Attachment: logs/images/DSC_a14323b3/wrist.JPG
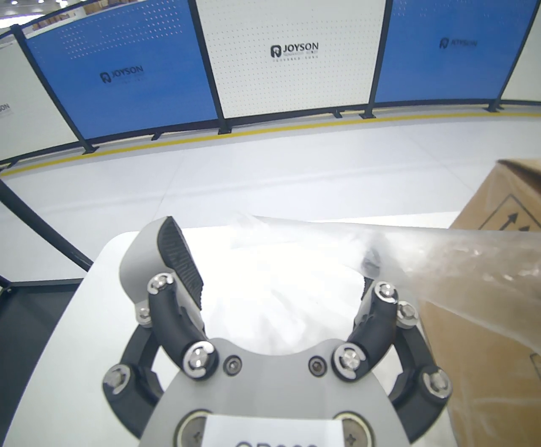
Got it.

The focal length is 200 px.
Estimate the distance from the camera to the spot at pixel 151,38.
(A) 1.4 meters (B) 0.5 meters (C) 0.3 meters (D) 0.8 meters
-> A
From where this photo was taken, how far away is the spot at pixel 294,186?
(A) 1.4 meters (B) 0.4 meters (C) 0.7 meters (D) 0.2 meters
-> A
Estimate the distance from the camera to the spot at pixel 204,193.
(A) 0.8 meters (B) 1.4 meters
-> B
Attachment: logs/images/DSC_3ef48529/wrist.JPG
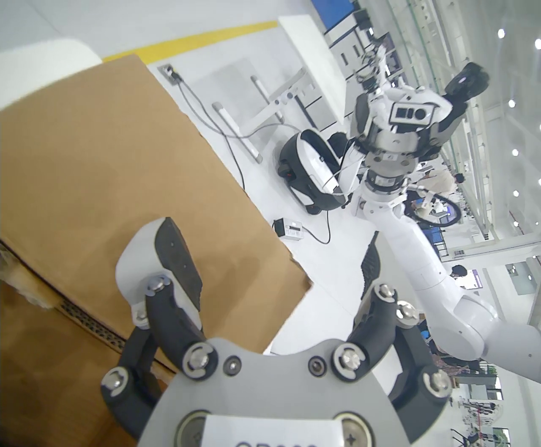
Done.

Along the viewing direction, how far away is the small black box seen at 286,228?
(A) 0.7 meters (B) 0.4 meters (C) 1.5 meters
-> C
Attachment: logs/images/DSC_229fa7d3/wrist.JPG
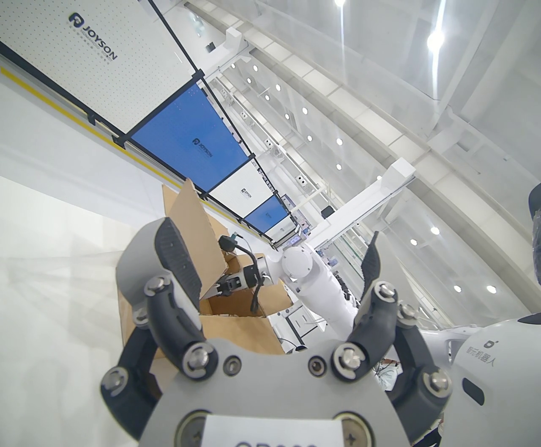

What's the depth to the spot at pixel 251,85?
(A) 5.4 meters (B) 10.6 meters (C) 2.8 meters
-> B
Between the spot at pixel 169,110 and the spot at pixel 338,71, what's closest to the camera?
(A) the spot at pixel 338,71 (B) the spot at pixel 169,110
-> B
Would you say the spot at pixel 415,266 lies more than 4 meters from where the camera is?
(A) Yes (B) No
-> A
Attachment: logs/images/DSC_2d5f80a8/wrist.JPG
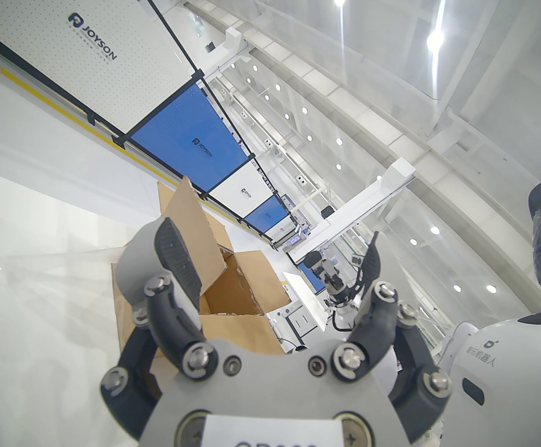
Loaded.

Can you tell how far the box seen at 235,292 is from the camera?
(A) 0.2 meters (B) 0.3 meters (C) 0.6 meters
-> C
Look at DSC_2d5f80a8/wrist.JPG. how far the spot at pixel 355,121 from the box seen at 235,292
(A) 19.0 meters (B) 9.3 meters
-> B
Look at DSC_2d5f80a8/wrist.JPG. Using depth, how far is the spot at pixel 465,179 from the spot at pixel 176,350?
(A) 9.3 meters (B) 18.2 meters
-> A
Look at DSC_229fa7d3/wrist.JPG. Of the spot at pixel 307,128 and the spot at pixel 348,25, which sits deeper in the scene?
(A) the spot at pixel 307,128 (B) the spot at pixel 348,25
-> A
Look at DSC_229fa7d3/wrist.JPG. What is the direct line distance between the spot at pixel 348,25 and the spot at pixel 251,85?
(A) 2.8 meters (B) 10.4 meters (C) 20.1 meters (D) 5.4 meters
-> D
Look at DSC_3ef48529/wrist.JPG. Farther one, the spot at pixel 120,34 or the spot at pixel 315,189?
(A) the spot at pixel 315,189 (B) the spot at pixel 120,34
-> A
